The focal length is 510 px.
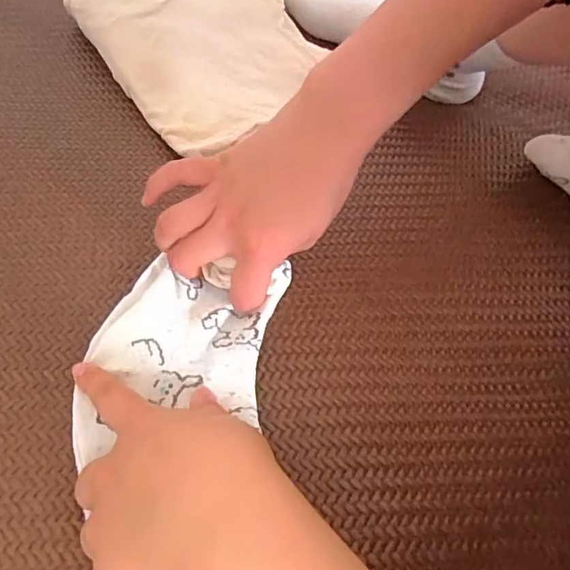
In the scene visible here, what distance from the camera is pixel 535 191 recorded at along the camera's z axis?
0.427 m

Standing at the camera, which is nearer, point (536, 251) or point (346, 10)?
point (536, 251)

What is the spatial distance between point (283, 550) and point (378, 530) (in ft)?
0.421

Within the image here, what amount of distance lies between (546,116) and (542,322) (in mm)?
243

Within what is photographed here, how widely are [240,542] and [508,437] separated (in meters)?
0.213

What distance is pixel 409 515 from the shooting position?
271 millimetres

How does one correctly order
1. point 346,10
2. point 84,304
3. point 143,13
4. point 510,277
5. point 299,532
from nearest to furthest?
point 299,532, point 84,304, point 510,277, point 143,13, point 346,10

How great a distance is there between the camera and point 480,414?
1.038 feet

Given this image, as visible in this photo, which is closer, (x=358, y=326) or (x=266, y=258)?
(x=266, y=258)

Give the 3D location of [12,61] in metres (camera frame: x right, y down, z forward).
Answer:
(-0.246, -0.202, 0.434)

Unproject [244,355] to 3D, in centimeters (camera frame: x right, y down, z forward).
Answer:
(-2.4, 4.0, 29.4)

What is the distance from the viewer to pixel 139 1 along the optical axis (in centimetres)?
43.5

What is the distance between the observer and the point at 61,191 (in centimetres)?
36.0

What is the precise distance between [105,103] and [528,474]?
0.402 metres

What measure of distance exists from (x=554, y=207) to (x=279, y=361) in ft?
0.855

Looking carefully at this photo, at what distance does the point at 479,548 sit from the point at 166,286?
22.0 centimetres

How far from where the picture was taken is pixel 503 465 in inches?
11.86

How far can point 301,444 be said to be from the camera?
28.7 centimetres

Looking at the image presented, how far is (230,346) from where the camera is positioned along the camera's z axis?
299mm

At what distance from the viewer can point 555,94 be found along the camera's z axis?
508mm

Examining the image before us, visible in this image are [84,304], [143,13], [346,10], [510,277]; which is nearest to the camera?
[84,304]

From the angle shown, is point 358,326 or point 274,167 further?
point 358,326

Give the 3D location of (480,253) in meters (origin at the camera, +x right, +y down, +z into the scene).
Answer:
(0.137, -0.023, 0.379)
